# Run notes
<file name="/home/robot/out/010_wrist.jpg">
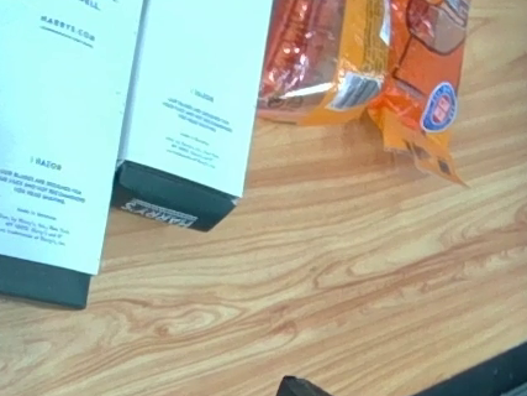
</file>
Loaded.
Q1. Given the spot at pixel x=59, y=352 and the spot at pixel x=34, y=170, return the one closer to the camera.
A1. the spot at pixel x=34, y=170

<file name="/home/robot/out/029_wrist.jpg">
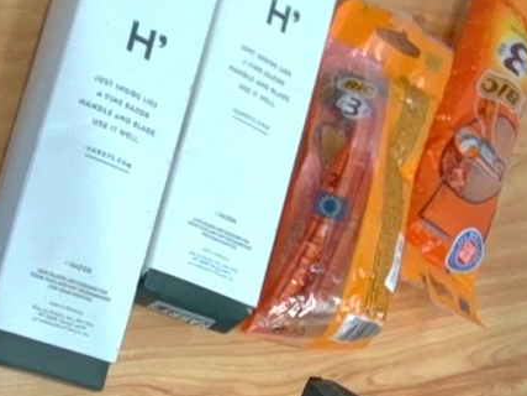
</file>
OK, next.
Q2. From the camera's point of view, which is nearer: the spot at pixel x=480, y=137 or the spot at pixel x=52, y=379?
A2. the spot at pixel x=52, y=379

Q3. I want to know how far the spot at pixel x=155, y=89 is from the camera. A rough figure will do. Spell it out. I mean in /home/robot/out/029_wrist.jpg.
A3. three hundred twelve millimetres

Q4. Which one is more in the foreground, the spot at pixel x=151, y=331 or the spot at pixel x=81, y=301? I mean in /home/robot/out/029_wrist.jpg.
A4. the spot at pixel x=81, y=301

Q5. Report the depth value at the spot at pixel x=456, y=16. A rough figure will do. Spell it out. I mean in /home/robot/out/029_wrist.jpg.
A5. four hundred seventy-nine millimetres

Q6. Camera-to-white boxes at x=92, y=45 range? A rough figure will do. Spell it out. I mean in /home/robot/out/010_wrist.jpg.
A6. two hundred fifty-four millimetres

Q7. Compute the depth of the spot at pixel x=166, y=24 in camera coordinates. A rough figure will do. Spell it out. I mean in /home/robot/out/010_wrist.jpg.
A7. two hundred seventy-seven millimetres

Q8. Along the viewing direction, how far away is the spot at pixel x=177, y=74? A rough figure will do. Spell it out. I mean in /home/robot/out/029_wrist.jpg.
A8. three hundred nineteen millimetres

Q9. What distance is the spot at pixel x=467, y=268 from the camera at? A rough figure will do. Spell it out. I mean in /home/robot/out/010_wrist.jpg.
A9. four hundred seventy-three millimetres

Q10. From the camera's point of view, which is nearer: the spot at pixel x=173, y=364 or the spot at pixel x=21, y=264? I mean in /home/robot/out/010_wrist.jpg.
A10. the spot at pixel x=21, y=264

